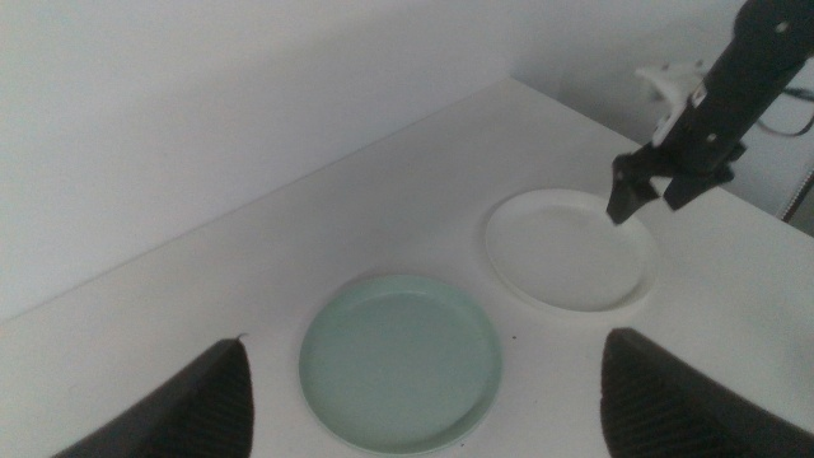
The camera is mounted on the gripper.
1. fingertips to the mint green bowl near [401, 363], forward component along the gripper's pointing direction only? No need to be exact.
36cm
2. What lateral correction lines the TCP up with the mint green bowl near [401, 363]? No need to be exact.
Left by 1cm
